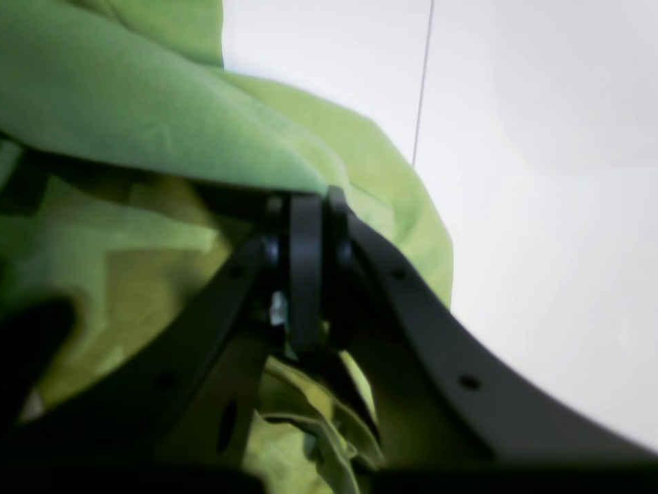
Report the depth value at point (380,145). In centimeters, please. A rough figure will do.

17

